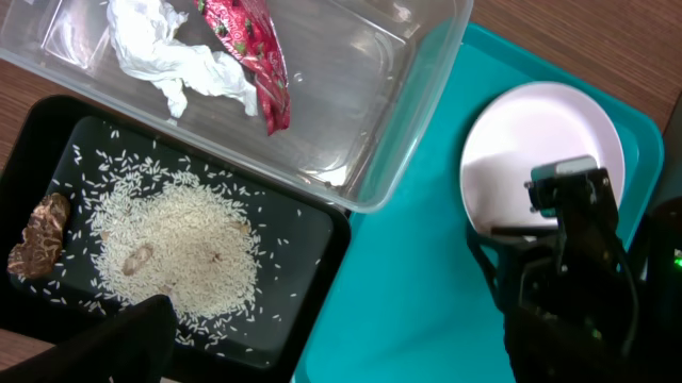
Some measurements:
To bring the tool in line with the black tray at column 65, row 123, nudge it left.
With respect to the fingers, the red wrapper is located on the left.
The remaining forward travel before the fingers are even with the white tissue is 0.216m.
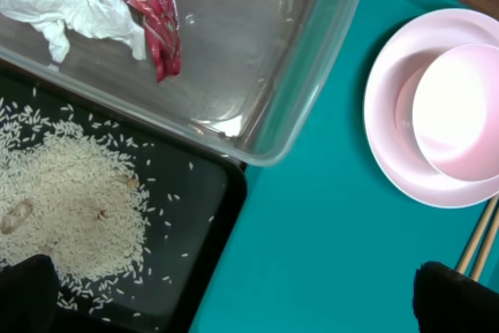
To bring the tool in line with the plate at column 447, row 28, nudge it right.
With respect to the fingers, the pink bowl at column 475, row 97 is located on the right.
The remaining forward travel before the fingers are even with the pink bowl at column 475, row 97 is 0.274m.
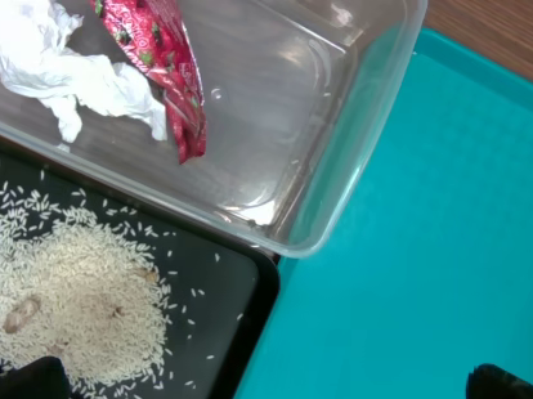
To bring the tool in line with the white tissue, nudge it left.
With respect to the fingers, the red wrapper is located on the left.
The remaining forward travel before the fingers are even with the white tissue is 0.216m.
